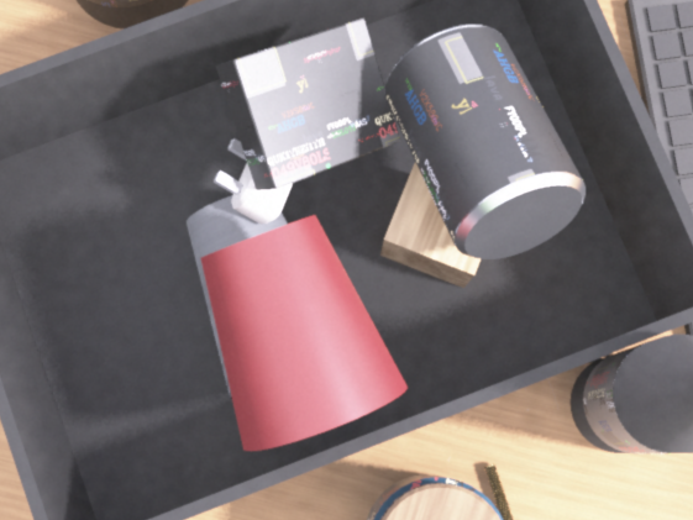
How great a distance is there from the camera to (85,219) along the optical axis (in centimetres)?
76.0

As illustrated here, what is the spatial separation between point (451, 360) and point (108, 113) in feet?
0.872

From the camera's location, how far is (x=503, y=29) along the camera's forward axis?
783mm

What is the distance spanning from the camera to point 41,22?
0.784 meters

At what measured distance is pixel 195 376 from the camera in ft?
2.445

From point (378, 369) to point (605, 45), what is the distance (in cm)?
22.1

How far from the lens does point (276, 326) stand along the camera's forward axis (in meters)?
0.590

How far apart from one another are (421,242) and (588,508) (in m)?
0.195

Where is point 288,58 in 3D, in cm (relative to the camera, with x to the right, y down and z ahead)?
(-3.2, -10.9, 65.2)

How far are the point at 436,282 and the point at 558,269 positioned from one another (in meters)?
0.077

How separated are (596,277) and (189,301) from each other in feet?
0.838

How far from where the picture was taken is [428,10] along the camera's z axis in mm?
785

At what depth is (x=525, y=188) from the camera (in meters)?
0.598

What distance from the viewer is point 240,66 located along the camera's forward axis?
0.638 meters

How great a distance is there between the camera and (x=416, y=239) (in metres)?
0.703

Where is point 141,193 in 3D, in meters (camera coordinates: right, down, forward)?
(-0.131, -0.042, 0.763)

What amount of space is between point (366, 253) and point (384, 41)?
0.461 feet

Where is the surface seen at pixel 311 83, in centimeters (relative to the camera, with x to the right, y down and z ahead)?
(-1.9, -9.7, 66.0)
